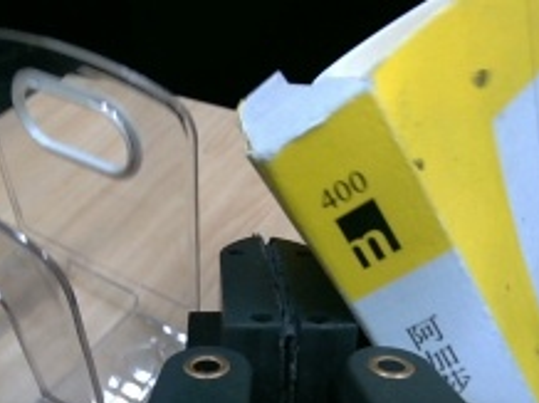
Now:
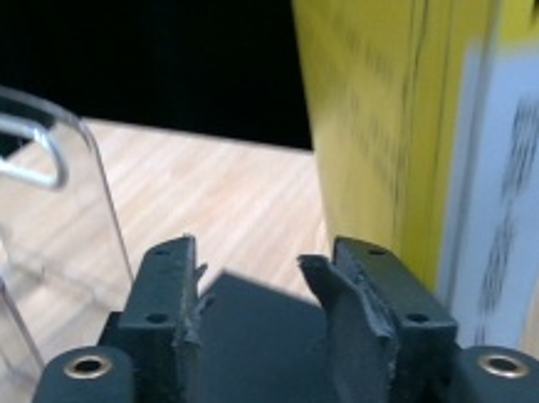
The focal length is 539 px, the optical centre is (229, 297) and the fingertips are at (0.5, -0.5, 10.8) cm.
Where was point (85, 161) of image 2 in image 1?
[170, 149]
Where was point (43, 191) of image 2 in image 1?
[95, 175]
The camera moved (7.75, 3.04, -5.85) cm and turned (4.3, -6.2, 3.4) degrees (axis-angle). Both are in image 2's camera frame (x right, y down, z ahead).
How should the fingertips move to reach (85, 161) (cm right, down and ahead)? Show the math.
Match in image 1: (170, 149)
Lens distortion: small
Corrected for the turn = (170, 149) rotated by (-4.3, 6.2, -3.4) degrees = (222, 194)
Shift in x = 222 - 85 = 137 px
Pixels from centre = 222 - 229 = -7 px
Depth = (focal length * move right - pixels from centre * move ahead) / shift = (539 * 7.75 - (-7) * (-5.85)) / 137 = (4177.25 - 40.95) / 137 = 4136.3 / 137 = 30.2 cm
Right of the camera = (x - centre x) * depth / focal length = (85 - 229) * 30.2 / 539 = -8.1 cm
Down from the camera = (y - centre y) * depth / focal length = (161 - 297) * 30.2 / 539 = -7.6 cm
Offset = (right, down, depth) - fingertips = (-8.1, -7.6, 30.2) - (0.5, -0.5, 10.8) = (-8.6, -7.1, 19.4) cm
Between the fingers? no
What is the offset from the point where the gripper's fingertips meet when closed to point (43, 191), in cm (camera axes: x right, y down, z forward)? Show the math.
Match in image 1: (95, 175)
Lens distortion: small
Corrected for the turn = (95, 175) rotated by (-4.3, 6.2, -3.4) degrees = (151, 225)
Shift in x = 151 - 43 = 108 px
Pixels from centre = 151 - 229 = -78 px
Depth = (focal length * move right - pixels from centre * move ahead) / shift = (539 * 7.75 - (-78) * (-5.85)) / 108 = (4177.25 - 456.3) / 108 = 3720.95 / 108 = 34.5 cm
Right of the camera = (x - centre x) * depth / focal length = (43 - 229) * 34.5 / 539 = -11.9 cm
Down from the camera = (y - centre y) * depth / focal length = (191 - 297) * 34.5 / 539 = -6.8 cm
Offset = (right, down, depth) - fingertips = (-11.9, -6.8, 34.5) - (0.5, -0.5, 10.8) = (-12.4, -6.3, 23.7) cm
Between the fingers? no
